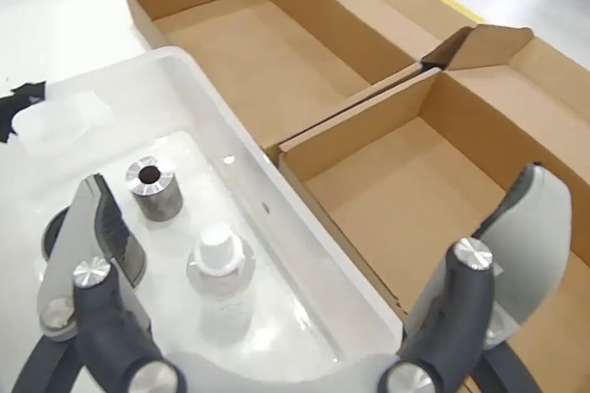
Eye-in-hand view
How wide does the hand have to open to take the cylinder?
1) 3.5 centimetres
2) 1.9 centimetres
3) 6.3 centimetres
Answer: 1
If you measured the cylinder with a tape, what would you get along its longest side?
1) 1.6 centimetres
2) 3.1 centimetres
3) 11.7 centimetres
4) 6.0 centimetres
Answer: 4
